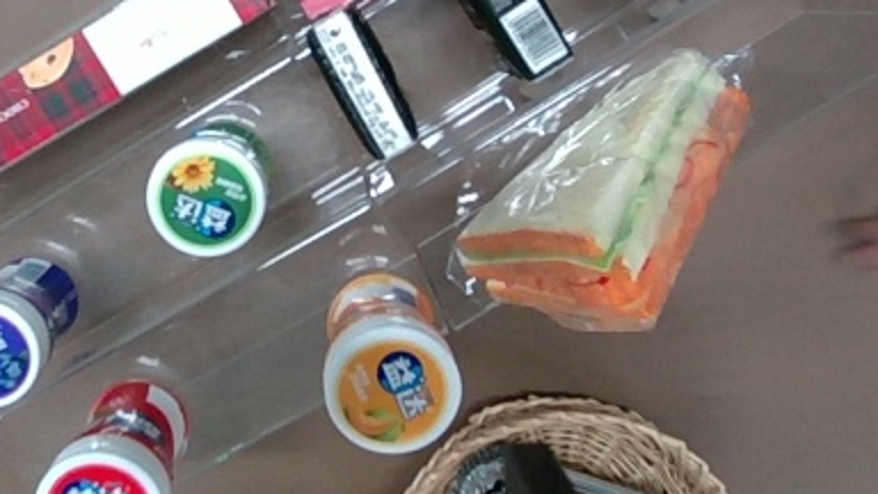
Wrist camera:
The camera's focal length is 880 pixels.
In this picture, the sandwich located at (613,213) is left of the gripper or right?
right
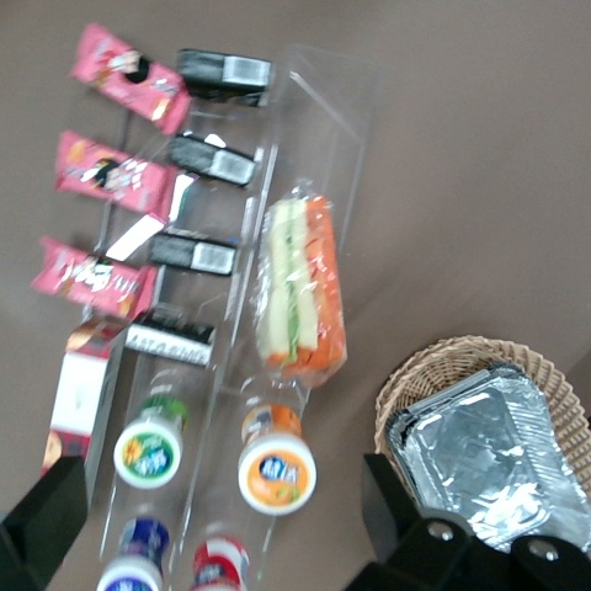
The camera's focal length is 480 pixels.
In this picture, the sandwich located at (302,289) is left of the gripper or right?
right
